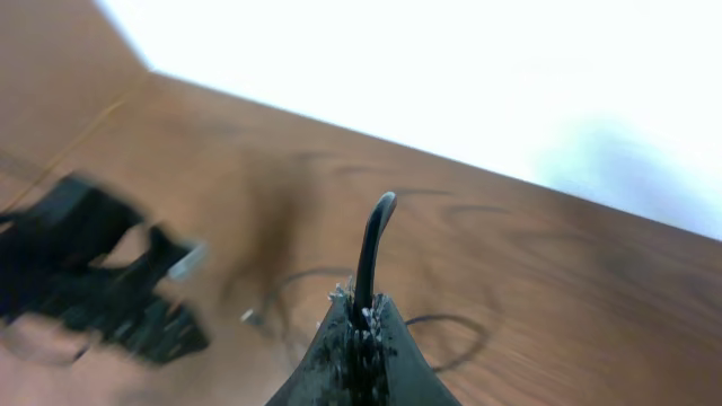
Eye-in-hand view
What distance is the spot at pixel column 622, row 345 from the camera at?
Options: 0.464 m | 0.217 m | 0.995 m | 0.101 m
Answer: 0.464 m
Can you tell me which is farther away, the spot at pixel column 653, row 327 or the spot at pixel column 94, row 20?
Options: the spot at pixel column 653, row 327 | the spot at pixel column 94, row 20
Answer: the spot at pixel column 94, row 20
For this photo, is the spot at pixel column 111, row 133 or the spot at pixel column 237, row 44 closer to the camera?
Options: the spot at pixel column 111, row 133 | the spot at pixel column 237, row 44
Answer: the spot at pixel column 237, row 44
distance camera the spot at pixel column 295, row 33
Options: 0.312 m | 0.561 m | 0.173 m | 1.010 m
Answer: 0.561 m
